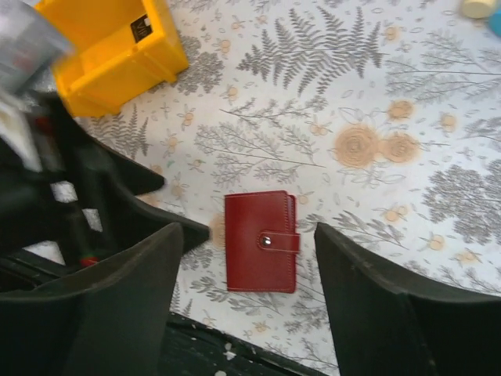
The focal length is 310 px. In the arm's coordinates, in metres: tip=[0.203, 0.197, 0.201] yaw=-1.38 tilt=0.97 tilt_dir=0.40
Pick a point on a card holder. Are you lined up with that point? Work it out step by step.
Card holder: at (260, 218)
Where the gripper would land if it went straight down: (300, 222)
Error right in the picture: about -0.040 m
Error up in the picture: about 0.004 m
Picture right, in the arm's axes = (cos(yaw), sin(yaw)) = (cos(-1.38), sin(-1.38)) = (0.190, -0.982)
Picture up, in the arm's axes = (-sin(yaw), cos(yaw)) = (0.982, 0.190)
Move = error right * picture right + error up * picture up = -0.040 * (0.190, -0.982) + 0.004 * (0.982, 0.190) = (-0.004, 0.040) m
Goal = tip + move = (0.203, 0.197) + (-0.004, 0.040) = (0.199, 0.237) m
Distance to move = sqrt((-0.004)^2 + 0.040^2) = 0.040 m
Lined up (within 0.02 m)? 0.040 >= 0.02, so no
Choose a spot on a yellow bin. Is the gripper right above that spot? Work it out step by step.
Yellow bin: at (126, 41)
Where the gripper would land if it went straight down: (300, 222)
Error right in the picture: about -0.222 m
Error up in the picture: about 0.233 m
Picture right, in the arm's axes = (cos(yaw), sin(yaw)) = (cos(-1.38), sin(-1.38)) = (0.190, -0.982)
Picture up, in the arm's axes = (-sin(yaw), cos(yaw)) = (0.982, 0.190)
Move = error right * picture right + error up * picture up = -0.222 * (0.190, -0.982) + 0.233 * (0.982, 0.190) = (0.187, 0.262) m
Goal = tip + move = (0.203, 0.197) + (0.187, 0.262) = (0.390, 0.459) m
Distance to move = sqrt(0.187^2 + 0.262^2) = 0.322 m
Lined up (within 0.02 m)? 0.322 >= 0.02, so no
